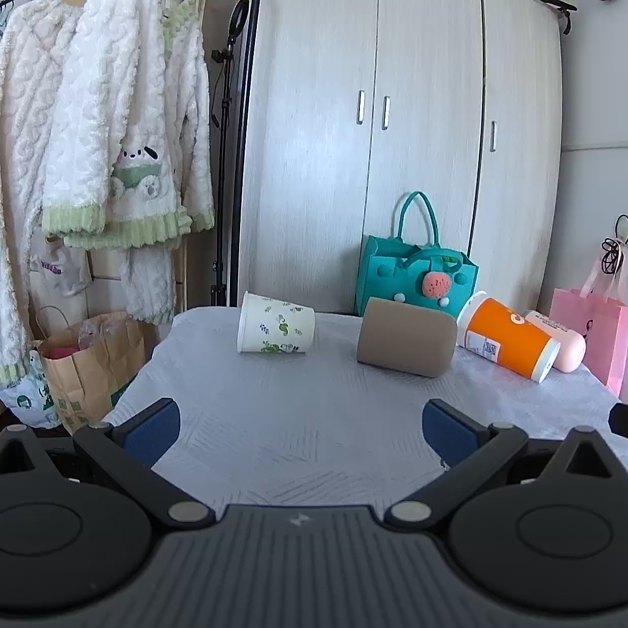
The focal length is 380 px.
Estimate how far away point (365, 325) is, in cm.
39.0
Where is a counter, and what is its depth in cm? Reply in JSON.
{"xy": [318, 416], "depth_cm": 31.8}
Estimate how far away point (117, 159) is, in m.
0.597
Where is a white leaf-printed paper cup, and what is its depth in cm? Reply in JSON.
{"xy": [275, 330], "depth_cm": 40.0}
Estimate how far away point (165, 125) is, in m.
0.692
